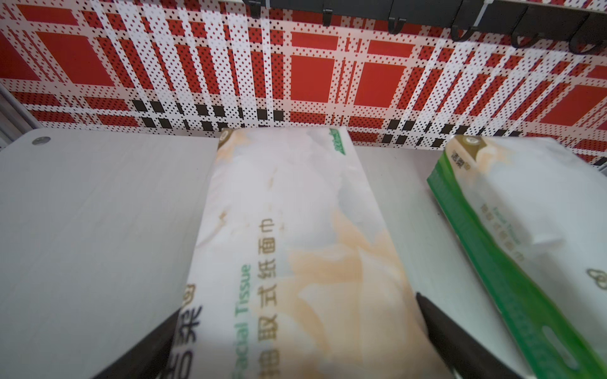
Looking down the gripper's axis, the fingertips are behind the white tissue pack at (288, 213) by 1.6 centimetres.
To center the white tissue pack on the tool axis, the gripper moves 0.8 centimetres to the left and 3.6 centimetres up.
